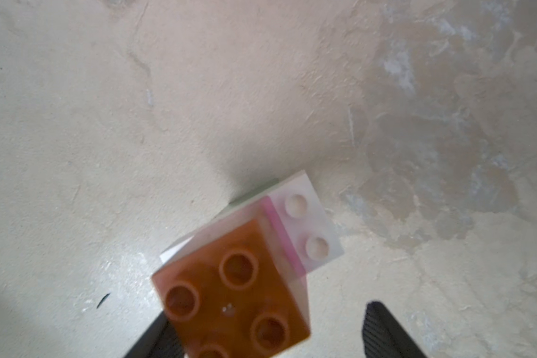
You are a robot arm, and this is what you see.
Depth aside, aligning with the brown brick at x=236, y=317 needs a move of 11 mm to the left and 12 mm up.
